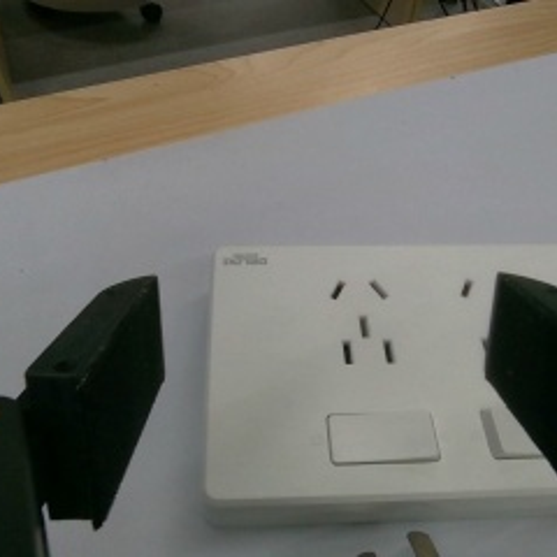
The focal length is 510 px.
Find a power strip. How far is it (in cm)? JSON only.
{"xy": [365, 432], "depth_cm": 13.7}
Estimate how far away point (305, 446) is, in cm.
13.6
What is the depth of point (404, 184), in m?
0.237
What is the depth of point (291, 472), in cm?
13.2
